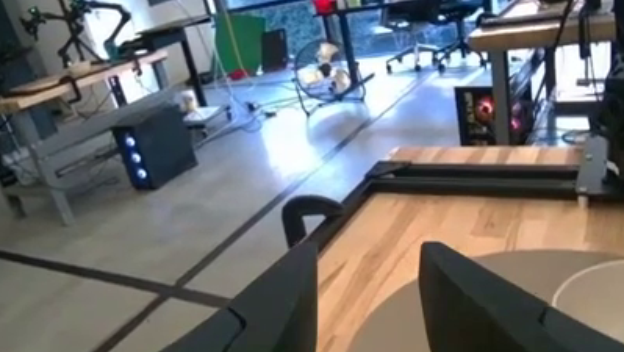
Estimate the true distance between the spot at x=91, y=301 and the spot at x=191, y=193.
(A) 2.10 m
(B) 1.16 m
B
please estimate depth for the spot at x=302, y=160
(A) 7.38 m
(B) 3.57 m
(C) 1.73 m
B
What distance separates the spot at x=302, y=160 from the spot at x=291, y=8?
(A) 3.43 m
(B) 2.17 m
B
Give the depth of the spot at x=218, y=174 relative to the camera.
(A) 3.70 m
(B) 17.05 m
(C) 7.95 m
A
